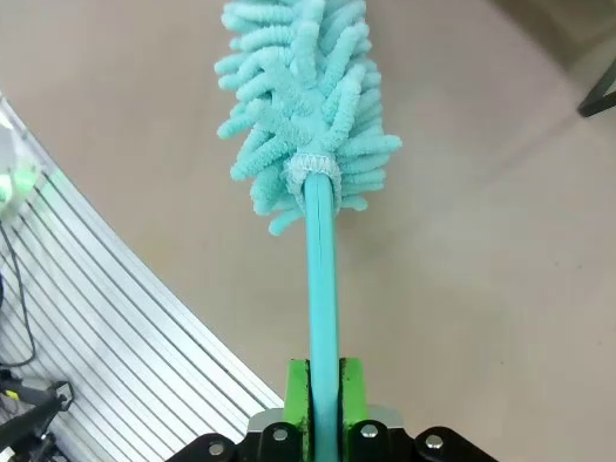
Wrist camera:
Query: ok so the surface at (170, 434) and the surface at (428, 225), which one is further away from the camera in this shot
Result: the surface at (170, 434)
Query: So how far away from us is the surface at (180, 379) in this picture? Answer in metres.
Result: about 0.563 meters
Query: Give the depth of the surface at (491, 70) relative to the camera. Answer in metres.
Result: about 0.336 meters
